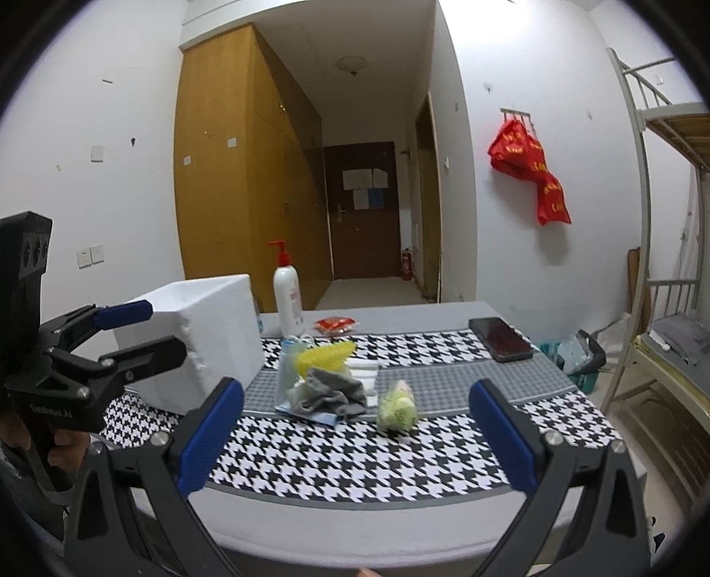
What's the camera depth reading for the point at (154, 384)? Answer in a sentence. The estimated depth of the point at (154, 384) from the camera is 0.30m.
Next, the distance between the point at (567, 245) and the point at (376, 335). Answer in a sentence. The distance from the point at (567, 245) to the point at (376, 335) is 1.49m.
Measure the point at (336, 212) to the point at (348, 88), straight line. Answer in a sentence. The segment joining the point at (336, 212) and the point at (348, 88) has a length of 1.85m.
Between the point at (154, 384) and the point at (236, 450), how far is it? Answer in a sentence. The distance from the point at (236, 450) to the point at (154, 384) is 0.17m.
Which lies at the greater depth: the point at (289, 204) or the point at (376, 335)? Answer in a sentence. Checking the point at (289, 204) against the point at (376, 335), the farther from the camera turns out to be the point at (289, 204).
What is the distance between the camera and the point at (236, 450)? Answer in a sentence. From the lens, the point at (236, 450) is about 0.26m away.
The point at (567, 245) or the point at (336, 212): which one is nearer the camera? Answer in a sentence. In the comparison between the point at (567, 245) and the point at (336, 212), the closer to the camera is the point at (567, 245).
distance camera the point at (348, 88)
Answer in a sentence. The depth of the point at (348, 88) is 2.49m.
